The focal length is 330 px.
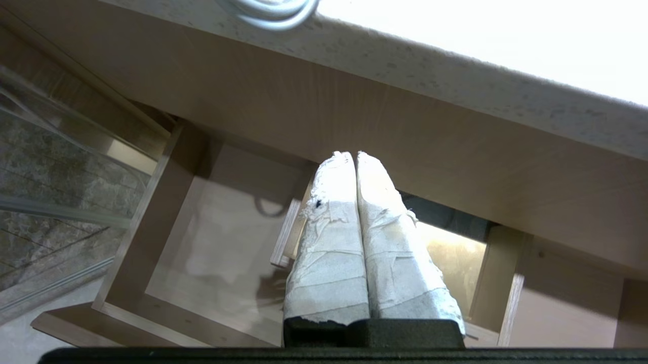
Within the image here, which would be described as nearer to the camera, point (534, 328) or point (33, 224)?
point (534, 328)

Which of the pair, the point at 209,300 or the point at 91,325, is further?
the point at 209,300

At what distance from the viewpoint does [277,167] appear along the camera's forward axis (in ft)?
2.405

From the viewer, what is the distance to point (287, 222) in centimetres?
59.4

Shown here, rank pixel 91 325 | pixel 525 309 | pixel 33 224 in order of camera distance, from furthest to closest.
pixel 33 224 > pixel 525 309 > pixel 91 325

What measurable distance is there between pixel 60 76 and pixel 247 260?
441 millimetres

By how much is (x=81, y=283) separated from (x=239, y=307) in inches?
21.89

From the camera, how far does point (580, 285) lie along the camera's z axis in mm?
678

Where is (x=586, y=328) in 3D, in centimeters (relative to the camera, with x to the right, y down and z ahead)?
(52.9, 29.1, 66.4)

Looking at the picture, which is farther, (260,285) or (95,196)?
(95,196)

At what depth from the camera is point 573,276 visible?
2.238 feet

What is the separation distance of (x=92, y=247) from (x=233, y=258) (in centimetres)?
52.4

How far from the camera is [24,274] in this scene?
3.017 feet

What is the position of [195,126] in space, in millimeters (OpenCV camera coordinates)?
(-259, -115, 661)

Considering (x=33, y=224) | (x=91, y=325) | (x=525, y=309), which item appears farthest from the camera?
(x=33, y=224)

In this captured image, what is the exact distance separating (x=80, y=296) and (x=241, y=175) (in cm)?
62.6

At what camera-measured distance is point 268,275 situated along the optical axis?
0.687 metres

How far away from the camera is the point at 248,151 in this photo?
0.731 m

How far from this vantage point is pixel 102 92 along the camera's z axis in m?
0.533

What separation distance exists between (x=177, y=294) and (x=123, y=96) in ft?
1.316

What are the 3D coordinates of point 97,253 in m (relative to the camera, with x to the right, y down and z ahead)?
(-0.638, 0.194, 0.926)

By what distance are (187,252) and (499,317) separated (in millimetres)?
614

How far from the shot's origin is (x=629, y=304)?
0.639m
